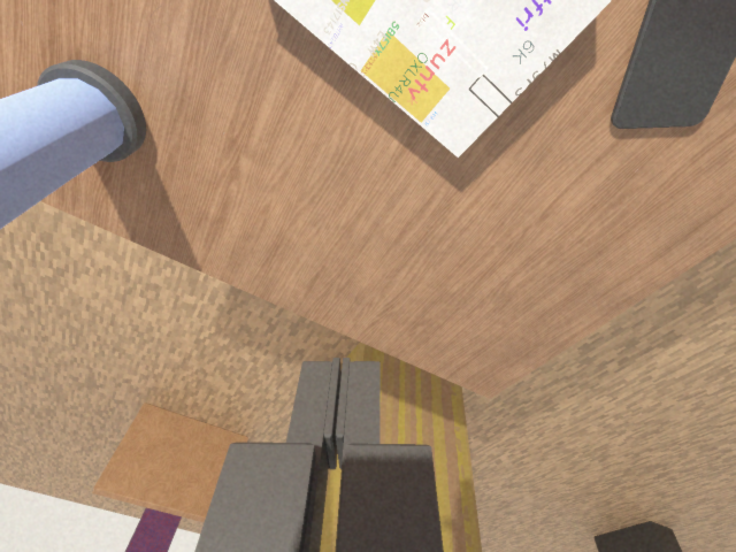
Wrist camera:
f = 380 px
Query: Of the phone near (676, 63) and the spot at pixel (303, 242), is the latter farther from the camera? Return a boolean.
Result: True
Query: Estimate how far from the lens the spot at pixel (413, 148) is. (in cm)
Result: 37.3 cm.
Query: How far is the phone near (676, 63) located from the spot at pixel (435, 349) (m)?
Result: 0.407 m.
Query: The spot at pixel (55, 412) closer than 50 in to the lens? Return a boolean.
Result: False
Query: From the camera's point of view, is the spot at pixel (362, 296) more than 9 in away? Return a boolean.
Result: True
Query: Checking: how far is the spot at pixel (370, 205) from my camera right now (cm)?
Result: 41.7 cm.
